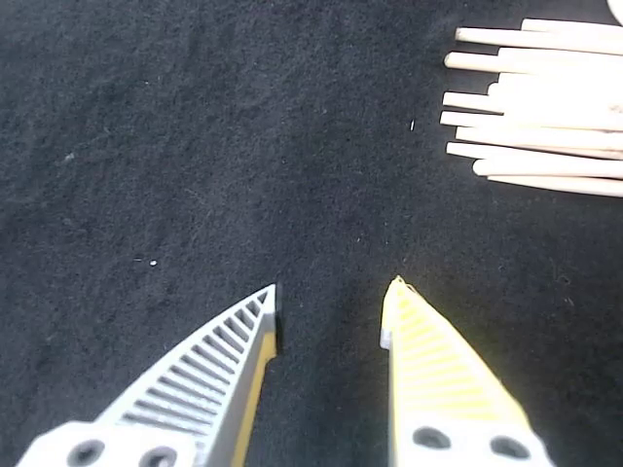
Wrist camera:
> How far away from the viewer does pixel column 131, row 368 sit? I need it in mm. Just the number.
161
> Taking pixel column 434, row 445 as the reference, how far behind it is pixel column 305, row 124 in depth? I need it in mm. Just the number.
104
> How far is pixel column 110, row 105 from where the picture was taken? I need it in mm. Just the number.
193
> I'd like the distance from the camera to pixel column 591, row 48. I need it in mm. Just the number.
167
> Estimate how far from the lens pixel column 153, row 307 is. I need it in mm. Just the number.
166
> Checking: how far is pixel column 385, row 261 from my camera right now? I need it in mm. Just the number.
159
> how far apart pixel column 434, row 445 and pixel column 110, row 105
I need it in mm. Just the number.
181
